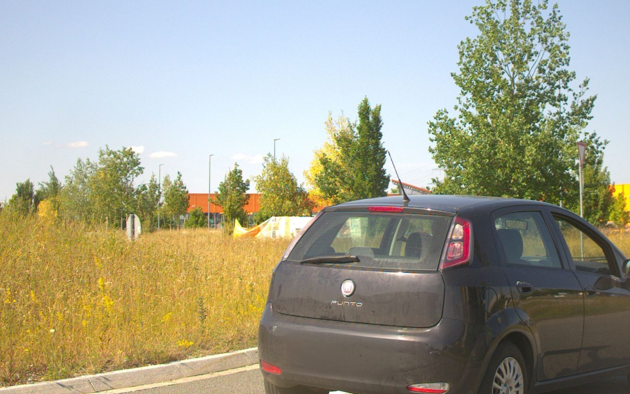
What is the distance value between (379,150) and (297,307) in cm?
4912

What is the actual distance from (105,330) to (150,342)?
0.68m

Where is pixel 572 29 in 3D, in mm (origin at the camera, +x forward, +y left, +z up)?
(48797, -10024, 6497)

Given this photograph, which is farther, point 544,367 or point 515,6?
point 515,6

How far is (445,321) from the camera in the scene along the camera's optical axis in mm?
7034

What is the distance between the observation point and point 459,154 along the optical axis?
49976mm

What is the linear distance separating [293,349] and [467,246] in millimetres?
1181

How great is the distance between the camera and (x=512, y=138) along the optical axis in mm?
50689

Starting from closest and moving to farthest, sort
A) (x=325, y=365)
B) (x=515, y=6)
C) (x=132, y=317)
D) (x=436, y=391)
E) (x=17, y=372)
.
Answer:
(x=436, y=391), (x=325, y=365), (x=17, y=372), (x=132, y=317), (x=515, y=6)

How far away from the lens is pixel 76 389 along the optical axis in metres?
9.22

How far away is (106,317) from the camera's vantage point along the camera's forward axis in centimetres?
1149

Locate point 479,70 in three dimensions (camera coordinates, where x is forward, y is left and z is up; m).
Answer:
(50.16, -6.61, 5.02)

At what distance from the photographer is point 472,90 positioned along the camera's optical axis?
51.8 m

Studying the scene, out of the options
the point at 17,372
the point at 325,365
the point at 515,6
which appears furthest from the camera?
the point at 515,6

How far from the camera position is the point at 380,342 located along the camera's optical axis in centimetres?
692

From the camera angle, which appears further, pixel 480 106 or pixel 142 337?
pixel 480 106

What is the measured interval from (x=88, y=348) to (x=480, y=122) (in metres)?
40.3

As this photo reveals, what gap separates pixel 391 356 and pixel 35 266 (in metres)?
6.93

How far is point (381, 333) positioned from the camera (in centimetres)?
702

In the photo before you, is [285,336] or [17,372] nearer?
[285,336]

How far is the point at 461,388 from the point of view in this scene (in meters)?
6.94

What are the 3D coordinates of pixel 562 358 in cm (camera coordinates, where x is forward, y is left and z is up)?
(782, -155, -100)

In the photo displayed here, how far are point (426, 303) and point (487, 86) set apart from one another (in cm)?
4431
